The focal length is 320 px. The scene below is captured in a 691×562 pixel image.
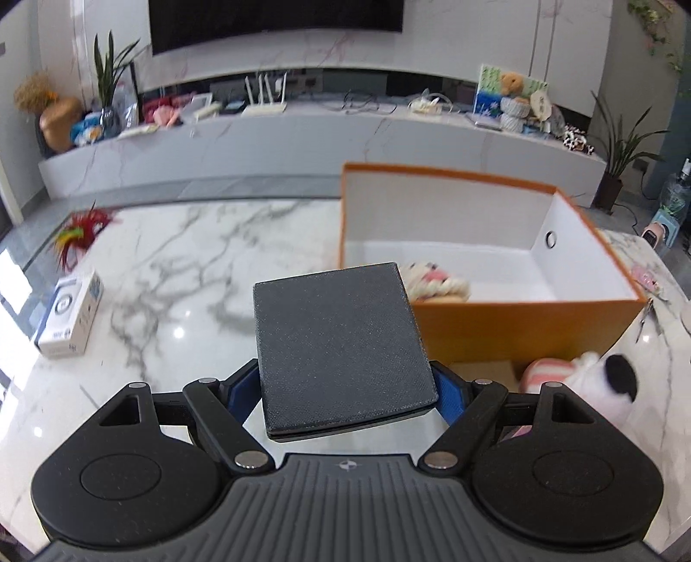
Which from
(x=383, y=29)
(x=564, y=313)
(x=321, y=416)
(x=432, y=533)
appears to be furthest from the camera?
(x=383, y=29)

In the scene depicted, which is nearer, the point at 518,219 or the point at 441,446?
the point at 441,446

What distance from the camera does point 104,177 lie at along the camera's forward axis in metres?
1.381

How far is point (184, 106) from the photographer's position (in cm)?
130.4

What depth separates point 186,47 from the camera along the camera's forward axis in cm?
113.5

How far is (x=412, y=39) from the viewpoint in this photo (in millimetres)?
1149

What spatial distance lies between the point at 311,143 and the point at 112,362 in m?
1.274

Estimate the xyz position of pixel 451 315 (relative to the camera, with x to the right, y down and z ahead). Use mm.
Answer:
(70, 18, 208)

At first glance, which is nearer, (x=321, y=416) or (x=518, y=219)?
(x=321, y=416)

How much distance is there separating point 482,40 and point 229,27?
1.181 m

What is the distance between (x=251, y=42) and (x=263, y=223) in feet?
4.364

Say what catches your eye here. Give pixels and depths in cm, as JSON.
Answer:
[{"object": "white carton", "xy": [71, 314], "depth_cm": 28.3}, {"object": "flat dark grey box", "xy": [341, 346], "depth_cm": 12.1}, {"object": "open orange box", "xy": [518, 321], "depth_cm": 21.5}, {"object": "small plush", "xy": [436, 283], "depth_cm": 26.0}]

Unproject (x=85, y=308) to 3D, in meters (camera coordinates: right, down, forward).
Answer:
(-0.326, 0.024, 0.304)

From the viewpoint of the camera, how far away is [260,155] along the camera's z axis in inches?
53.57

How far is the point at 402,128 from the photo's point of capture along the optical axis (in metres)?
1.262

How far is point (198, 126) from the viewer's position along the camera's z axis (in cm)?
123.8

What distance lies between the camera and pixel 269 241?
1.422 feet

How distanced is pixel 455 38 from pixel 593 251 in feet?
4.656
